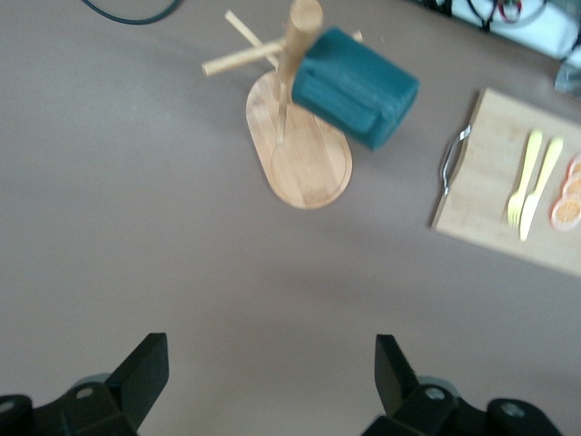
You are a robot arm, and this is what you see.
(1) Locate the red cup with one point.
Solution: I can't tell, because I don't see any red cup.
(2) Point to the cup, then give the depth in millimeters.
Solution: <359, 87>, 296 mm
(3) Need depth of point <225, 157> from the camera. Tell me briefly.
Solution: 545 mm or so.
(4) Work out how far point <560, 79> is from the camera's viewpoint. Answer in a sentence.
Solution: It's roughly 579 mm from the lens.
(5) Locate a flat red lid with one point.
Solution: I can't see the flat red lid here.
